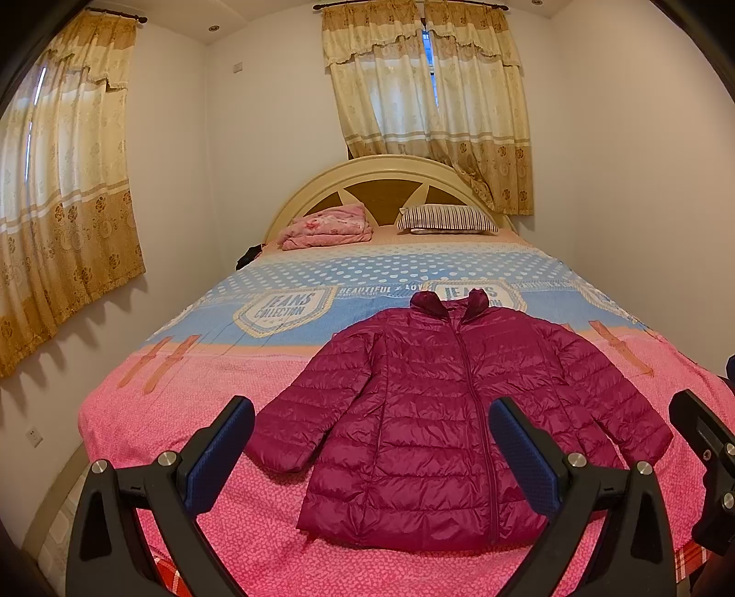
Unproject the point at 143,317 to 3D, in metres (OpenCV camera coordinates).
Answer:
(-1.442, -0.005, 1.374)

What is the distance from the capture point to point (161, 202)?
56.21 inches

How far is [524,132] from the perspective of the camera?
5.062 ft

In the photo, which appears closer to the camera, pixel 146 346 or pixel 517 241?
pixel 146 346

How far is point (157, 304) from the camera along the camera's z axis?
150.0 centimetres

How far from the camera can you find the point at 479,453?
0.33 meters

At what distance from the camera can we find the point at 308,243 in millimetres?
1602

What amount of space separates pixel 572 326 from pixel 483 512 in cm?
57.5

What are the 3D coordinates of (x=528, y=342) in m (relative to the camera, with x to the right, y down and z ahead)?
(0.300, 0.048, 0.482)

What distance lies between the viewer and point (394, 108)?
1.63 m

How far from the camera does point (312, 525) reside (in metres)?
0.27

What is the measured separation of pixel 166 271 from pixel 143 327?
43.4 centimetres

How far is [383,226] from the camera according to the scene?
197.8 cm

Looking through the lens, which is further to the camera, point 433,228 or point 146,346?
point 433,228

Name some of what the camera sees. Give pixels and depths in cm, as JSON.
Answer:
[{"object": "striped pillow", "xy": [446, 219], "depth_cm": 165.8}, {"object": "jacket", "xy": [441, 423], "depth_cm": 37.9}, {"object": "large bed", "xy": [193, 368], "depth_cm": 57.9}]

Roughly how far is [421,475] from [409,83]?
2.23m

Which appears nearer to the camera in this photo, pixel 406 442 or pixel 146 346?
pixel 406 442

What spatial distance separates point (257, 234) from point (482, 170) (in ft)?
5.98
